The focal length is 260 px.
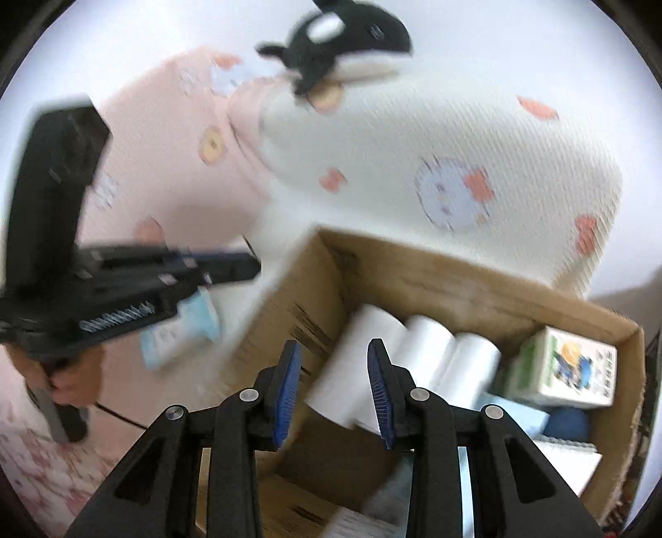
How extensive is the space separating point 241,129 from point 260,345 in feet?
1.24

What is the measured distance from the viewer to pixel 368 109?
0.844 ft

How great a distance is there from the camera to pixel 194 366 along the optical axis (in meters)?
0.37

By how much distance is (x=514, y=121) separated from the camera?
0.18m

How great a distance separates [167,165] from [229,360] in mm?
415

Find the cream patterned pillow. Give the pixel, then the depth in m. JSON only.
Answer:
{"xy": [454, 165], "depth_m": 0.260}

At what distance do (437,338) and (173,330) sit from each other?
0.40 meters

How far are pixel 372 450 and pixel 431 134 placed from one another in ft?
1.21

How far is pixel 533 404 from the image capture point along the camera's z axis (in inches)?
5.04

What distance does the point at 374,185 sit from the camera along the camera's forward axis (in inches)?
14.16

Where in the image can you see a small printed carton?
(567, 368)

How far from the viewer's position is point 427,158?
10.77 inches

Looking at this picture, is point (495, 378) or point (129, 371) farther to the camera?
point (129, 371)

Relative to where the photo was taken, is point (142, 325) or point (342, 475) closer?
point (142, 325)

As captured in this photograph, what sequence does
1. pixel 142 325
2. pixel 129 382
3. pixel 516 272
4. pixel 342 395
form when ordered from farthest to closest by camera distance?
1. pixel 129 382
2. pixel 516 272
3. pixel 342 395
4. pixel 142 325

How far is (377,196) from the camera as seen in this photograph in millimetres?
378

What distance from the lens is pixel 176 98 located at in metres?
0.32

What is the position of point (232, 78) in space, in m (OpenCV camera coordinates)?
(-0.196, -0.383, 0.346)

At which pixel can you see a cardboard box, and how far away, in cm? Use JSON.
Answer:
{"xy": [454, 277], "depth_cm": 16.2}

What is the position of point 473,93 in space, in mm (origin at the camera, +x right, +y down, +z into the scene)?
(156, -206, 196)

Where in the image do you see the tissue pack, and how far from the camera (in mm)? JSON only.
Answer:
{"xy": [181, 335], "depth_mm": 359}
